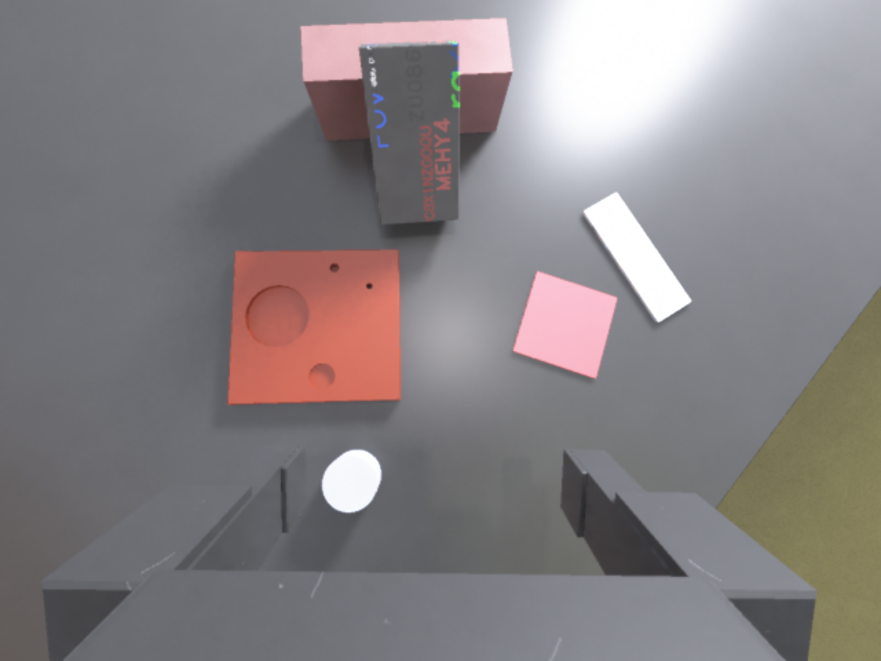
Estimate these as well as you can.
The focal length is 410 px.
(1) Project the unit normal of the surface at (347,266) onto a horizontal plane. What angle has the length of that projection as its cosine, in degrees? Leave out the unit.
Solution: 90
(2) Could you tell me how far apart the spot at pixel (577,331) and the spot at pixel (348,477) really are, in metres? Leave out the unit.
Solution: 0.162
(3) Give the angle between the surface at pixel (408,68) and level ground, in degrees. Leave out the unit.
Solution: 46
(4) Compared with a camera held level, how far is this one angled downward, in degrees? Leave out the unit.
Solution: 81
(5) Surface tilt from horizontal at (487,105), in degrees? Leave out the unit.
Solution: 90
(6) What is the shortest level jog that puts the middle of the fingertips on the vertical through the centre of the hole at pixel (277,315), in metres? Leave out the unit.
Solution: 0.121
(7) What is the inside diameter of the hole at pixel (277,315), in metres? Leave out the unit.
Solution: 0.038
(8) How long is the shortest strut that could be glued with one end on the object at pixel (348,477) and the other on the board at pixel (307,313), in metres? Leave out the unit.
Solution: 0.029
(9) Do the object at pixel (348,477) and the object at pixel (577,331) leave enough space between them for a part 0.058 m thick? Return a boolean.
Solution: true
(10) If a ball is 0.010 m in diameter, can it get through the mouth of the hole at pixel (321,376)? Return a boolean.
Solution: true
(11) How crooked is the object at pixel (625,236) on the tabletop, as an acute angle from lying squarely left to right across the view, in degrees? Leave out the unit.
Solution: 59
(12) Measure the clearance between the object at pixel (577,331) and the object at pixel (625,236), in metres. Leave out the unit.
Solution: 0.014
